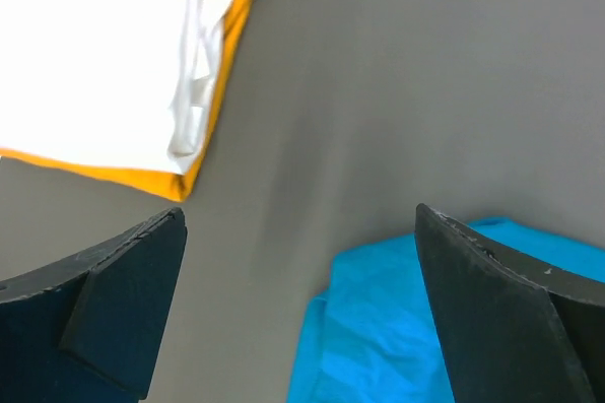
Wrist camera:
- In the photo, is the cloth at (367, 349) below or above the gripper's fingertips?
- The cloth at (367, 349) appears below the gripper's fingertips in the photo.
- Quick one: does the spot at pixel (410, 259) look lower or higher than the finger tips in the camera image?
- In the camera image, the spot at pixel (410, 259) appears lower than the finger tips.
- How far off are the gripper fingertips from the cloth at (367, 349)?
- I'd put it at 4.5 inches.
